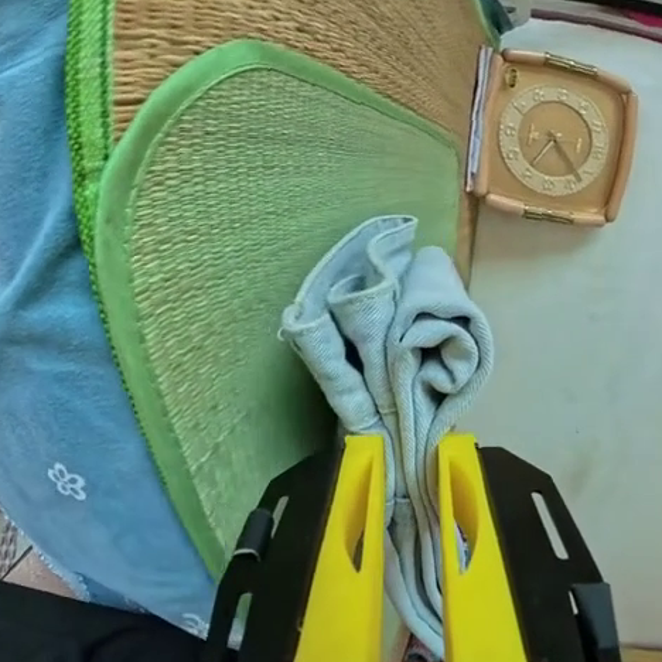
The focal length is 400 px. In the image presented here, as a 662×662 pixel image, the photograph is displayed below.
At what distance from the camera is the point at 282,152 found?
0.32m

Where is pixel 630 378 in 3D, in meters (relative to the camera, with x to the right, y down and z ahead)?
(1.119, 0.113, 1.223)

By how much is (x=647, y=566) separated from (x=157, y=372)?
2436mm

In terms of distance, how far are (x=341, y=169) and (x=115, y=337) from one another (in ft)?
1.00

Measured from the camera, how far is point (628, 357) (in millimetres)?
1208

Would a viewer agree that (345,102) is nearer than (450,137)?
Yes

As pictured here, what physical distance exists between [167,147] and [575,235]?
1.34 meters

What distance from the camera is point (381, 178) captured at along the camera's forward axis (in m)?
0.54

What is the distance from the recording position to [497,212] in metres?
1.27

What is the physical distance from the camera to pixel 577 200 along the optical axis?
1113 mm

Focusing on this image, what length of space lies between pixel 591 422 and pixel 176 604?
1584 mm

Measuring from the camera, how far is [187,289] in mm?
251

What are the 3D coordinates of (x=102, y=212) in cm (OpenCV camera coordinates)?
(-11.3, -6.4, 18.5)

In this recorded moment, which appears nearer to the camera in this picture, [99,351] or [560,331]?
[99,351]

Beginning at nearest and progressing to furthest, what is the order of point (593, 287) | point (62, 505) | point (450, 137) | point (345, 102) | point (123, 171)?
point (123, 171) < point (62, 505) < point (345, 102) < point (450, 137) < point (593, 287)

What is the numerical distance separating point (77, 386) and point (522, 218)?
1.35 meters

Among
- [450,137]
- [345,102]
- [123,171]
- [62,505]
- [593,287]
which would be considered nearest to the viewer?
[123,171]

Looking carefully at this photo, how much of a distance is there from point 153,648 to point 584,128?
1.56m

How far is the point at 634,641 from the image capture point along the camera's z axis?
5.226 ft

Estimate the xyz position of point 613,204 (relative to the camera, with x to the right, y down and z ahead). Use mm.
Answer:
(848, -466, 1055)

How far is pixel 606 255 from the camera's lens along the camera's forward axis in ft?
3.79

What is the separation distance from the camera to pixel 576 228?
1175 mm

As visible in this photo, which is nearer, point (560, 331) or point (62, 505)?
point (62, 505)
